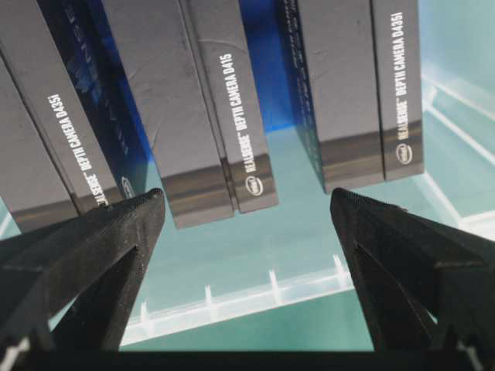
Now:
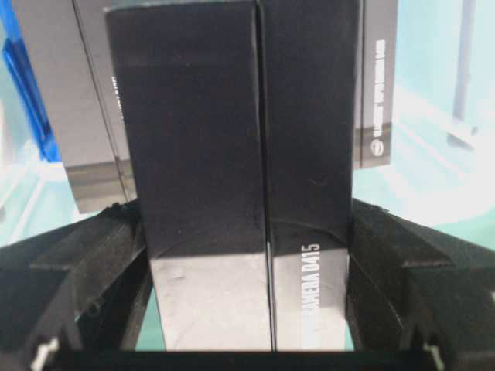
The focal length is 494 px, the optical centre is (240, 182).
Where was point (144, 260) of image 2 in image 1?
on the gripper
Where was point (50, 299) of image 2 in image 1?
on the gripper
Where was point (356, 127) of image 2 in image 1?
[374, 130]
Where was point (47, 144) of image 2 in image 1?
hidden
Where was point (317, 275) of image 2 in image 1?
out of view
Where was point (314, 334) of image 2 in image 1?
out of view
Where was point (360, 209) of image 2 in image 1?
on the gripper
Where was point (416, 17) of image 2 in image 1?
out of view
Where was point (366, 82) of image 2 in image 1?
[381, 70]
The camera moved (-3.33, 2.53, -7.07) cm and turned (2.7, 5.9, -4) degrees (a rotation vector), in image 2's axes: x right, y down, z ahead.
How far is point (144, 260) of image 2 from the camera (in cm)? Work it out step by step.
Same point in image 1: it moves with the camera, so can't triangulate
Estimated depth ≈ 14.3 cm
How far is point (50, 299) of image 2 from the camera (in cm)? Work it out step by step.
Same point in image 1: it moves with the camera, so can't triangulate
Estimated depth ≈ 9.0 cm
